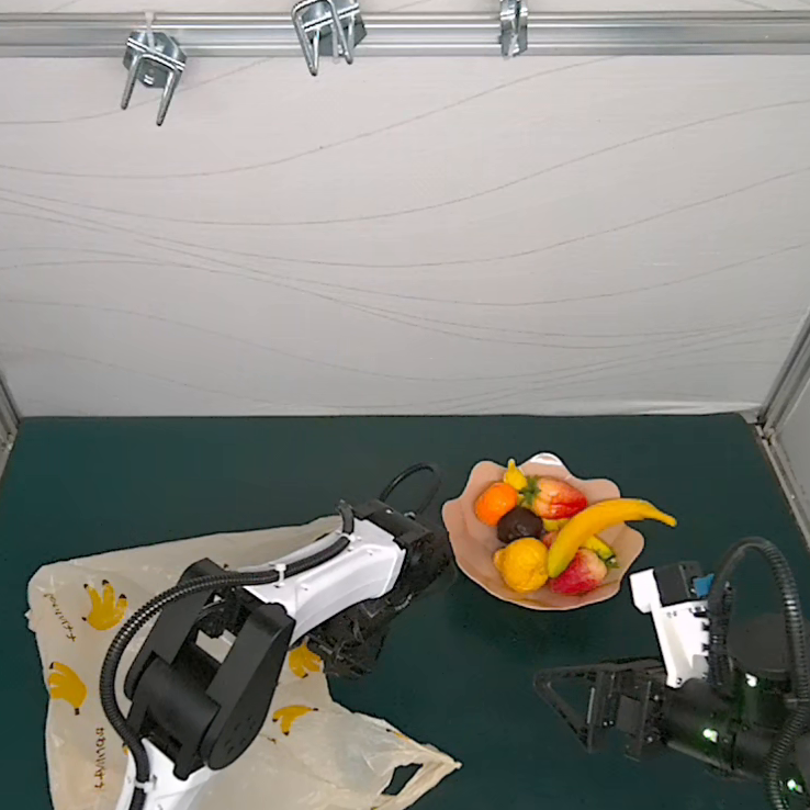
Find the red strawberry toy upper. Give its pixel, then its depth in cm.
(554, 498), 104.2 cm
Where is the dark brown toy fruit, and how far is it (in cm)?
(521, 522), 105.5 cm
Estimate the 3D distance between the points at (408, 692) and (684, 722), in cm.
38.1
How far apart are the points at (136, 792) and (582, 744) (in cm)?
33.2
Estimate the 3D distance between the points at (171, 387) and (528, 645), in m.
0.649
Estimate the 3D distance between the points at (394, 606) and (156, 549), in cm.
34.5
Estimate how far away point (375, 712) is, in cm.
87.7
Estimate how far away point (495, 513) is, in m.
1.062
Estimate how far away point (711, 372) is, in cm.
122.7
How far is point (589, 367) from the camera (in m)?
1.219
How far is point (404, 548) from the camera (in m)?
0.720
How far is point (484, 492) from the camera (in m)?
1.070
